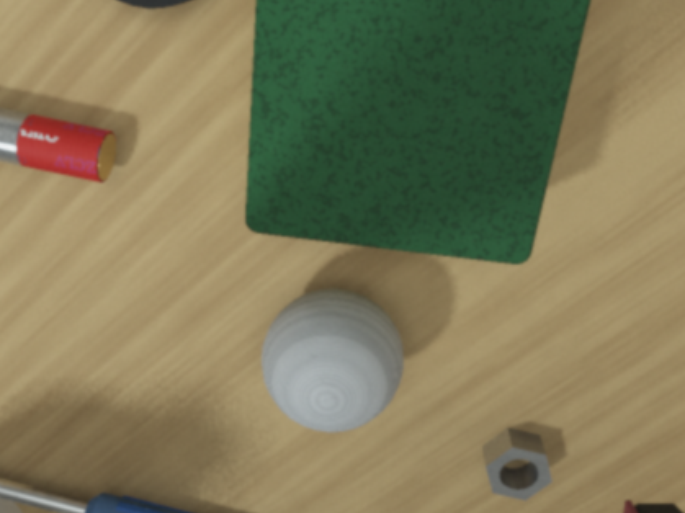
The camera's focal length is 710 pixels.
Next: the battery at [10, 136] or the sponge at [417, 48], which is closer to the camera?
The sponge is closer.

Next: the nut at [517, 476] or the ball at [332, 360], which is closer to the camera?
The ball is closer.

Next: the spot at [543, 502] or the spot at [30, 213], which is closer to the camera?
The spot at [30, 213] is closer.

